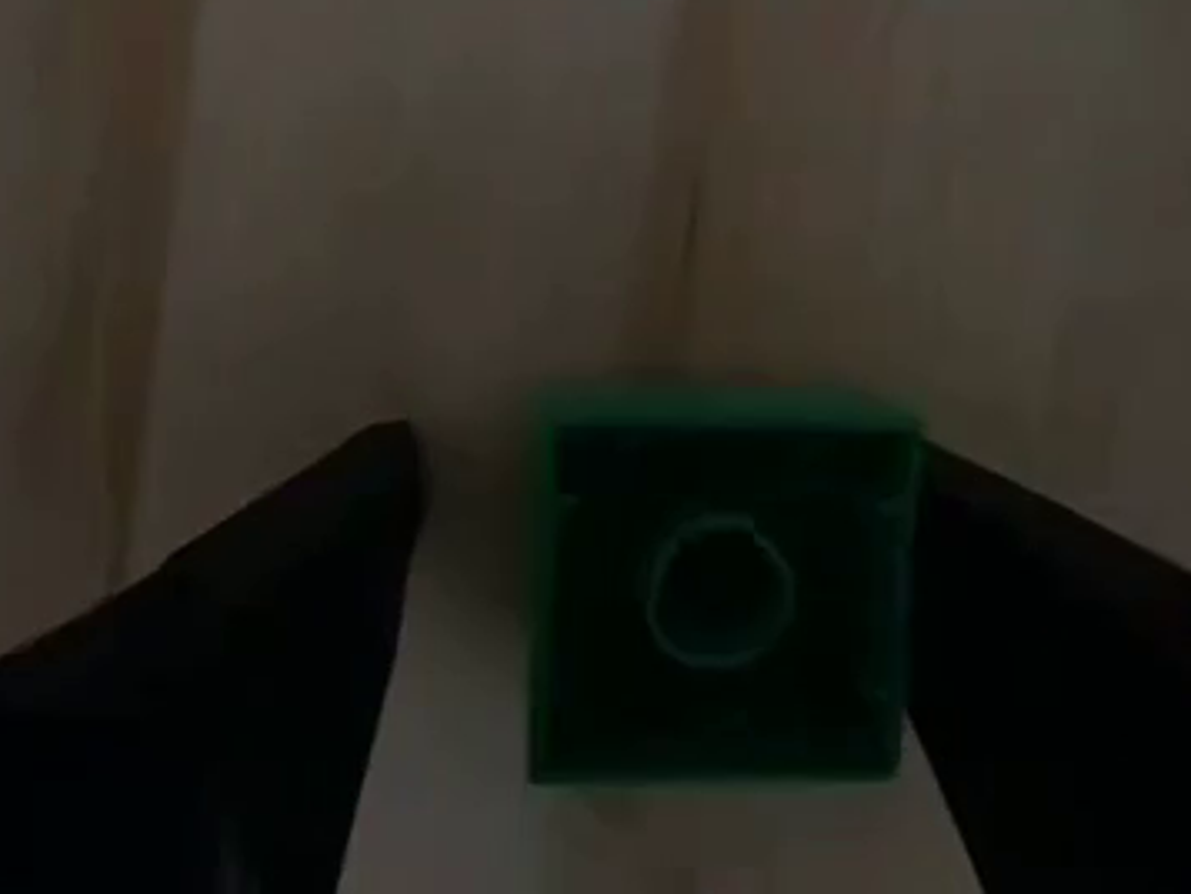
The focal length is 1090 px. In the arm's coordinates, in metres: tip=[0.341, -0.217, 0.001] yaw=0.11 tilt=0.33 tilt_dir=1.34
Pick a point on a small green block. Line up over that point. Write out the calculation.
Small green block: pixel (725, 585)
Spot straight below the gripper: (647, 491)
Gap right in the picture ~ 0.002 m
Gap up in the picture ~ -0.002 m
Picture right, in the arm's axes = (cos(yaw), sin(yaw)) = (cos(0.11), sin(0.11)) = (0.994, 0.110)
Picture up, in the arm's axes = (-sin(yaw), cos(yaw)) = (-0.110, 0.994)
Move = gap right * picture right + gap up * picture up = 0.002 * (0.994, 0.110) + (-0.002) * (-0.110, 0.994) = (0.002, -0.002) m
Goal = tip + move = (0.341, -0.217) + (0.002, -0.002) = (0.343, -0.219) m
Length of the move = sqrt(0.002**2 + (-0.002)**2) = 0.003 m
Lined up to begin with (within 0.02 m)? 0.003 < 0.02, so yes
